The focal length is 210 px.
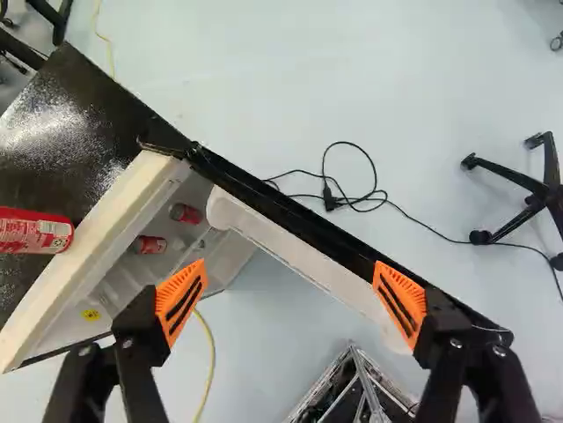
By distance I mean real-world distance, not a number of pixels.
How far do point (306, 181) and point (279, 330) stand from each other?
0.749 meters

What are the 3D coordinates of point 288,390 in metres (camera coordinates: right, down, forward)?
(-0.004, 0.773, 0.952)

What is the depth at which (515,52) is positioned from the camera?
110.9 cm

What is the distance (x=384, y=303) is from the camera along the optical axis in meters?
0.161

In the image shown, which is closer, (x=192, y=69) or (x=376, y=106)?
(x=376, y=106)

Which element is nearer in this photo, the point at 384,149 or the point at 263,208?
the point at 263,208

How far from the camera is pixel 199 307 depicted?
105.8 centimetres

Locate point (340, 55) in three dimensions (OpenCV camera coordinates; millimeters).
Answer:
(302, -972, 1234)

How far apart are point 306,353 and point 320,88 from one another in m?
1.402

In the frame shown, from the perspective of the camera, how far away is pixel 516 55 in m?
1.105

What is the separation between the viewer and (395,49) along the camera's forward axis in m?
1.197

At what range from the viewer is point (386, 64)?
1187 millimetres

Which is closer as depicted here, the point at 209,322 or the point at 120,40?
the point at 209,322

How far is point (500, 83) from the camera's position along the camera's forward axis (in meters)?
1.093

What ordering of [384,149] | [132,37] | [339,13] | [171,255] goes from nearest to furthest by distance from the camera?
[171,255] → [384,149] → [339,13] → [132,37]

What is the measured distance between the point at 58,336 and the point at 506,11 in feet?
7.799

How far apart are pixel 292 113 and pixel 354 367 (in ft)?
4.212

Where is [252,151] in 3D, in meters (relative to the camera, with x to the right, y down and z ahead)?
(-0.210, -0.394, 1.200)

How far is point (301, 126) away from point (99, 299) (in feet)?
3.694

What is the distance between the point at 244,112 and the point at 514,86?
1487 millimetres

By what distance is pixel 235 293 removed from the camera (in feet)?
3.449

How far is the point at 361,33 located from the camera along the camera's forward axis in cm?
124.3

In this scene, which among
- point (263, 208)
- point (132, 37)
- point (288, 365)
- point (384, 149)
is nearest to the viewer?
point (263, 208)
